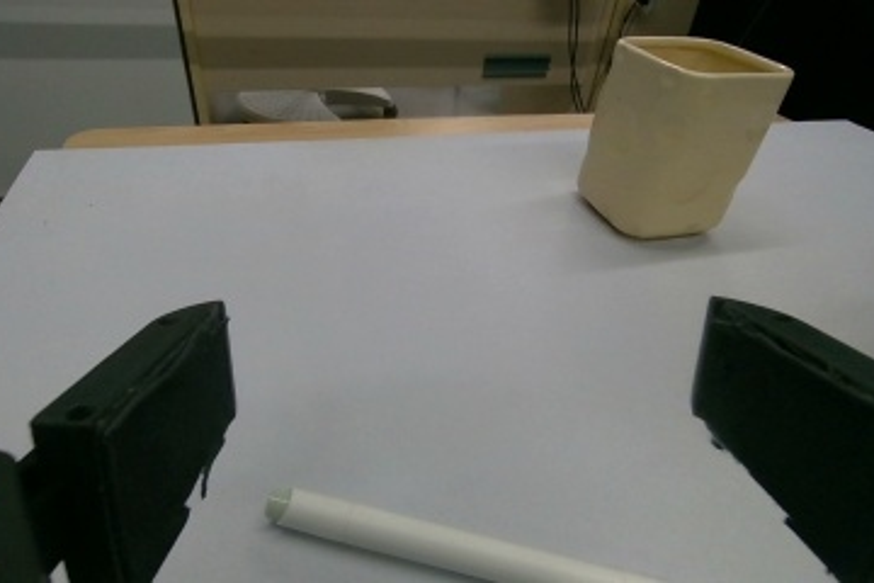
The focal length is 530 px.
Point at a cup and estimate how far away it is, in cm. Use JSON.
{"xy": [693, 91], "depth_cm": 28.2}
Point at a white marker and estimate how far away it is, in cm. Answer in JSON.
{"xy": [365, 528], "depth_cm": 17.6}
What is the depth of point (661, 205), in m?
0.33
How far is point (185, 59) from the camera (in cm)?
122.2
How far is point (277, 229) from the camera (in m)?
0.33
